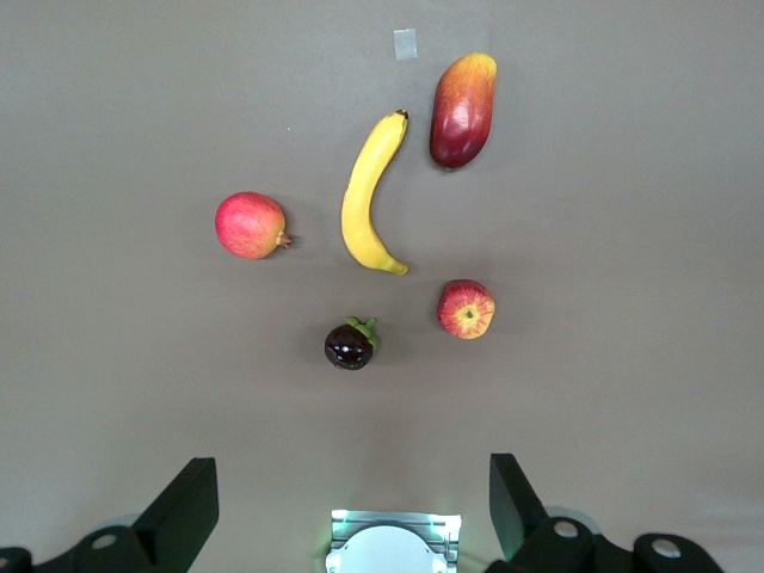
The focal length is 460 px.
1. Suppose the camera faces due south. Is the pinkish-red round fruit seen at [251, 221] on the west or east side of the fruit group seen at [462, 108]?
East.
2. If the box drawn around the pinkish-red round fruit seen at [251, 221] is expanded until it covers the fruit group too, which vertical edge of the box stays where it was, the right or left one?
Left.
